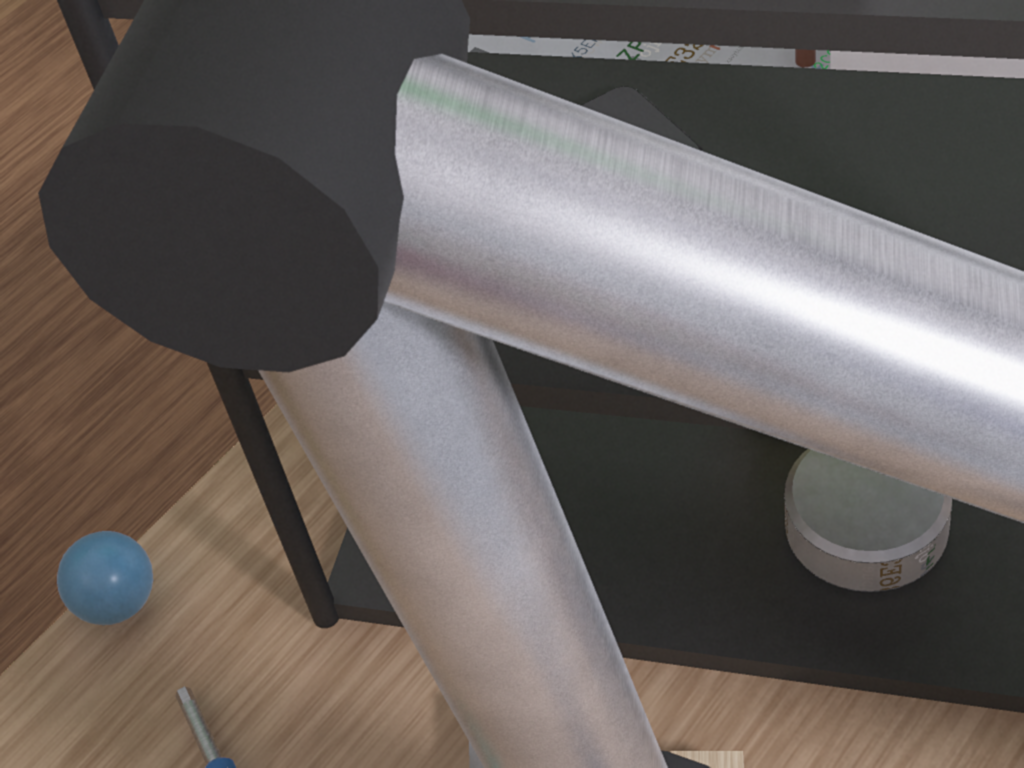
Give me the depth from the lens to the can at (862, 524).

86.4cm.

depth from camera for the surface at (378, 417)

Maybe 40.3cm.

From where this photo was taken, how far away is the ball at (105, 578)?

I'd say 91.2cm.

